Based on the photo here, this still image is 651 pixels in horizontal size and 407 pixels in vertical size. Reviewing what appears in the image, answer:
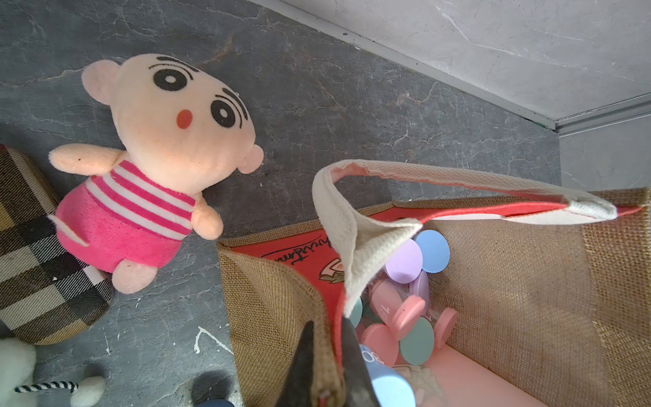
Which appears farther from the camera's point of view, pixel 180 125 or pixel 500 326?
pixel 500 326

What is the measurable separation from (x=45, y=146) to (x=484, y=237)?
420 millimetres

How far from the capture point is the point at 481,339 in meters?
0.257

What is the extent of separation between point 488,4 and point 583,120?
476 mm

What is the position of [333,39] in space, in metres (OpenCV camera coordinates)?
(0.011, -0.223, 0.351)

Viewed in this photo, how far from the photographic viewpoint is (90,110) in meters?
0.239

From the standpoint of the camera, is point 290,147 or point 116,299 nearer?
point 116,299

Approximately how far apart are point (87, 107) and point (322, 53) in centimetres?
27.4

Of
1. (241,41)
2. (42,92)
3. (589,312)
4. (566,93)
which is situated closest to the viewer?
(589,312)

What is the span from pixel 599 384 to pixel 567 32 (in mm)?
437

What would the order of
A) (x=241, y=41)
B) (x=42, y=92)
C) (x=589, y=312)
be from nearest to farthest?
(x=589, y=312) < (x=42, y=92) < (x=241, y=41)

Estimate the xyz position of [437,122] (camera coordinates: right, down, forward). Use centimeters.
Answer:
(19.8, -13.4, 42.8)

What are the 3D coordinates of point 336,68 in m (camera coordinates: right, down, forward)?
(0.017, -0.182, 0.351)

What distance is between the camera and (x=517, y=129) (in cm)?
52.7

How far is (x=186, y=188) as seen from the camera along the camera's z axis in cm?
21.2

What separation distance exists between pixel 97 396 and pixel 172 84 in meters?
0.260

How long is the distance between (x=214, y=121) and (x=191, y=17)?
0.542 feet

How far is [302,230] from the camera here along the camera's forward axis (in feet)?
0.934

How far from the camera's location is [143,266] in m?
0.205

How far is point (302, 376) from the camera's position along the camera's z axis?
70 mm

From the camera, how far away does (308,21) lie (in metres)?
0.337

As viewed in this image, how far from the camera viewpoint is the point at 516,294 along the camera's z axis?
0.734 ft

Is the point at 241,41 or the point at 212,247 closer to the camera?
the point at 212,247
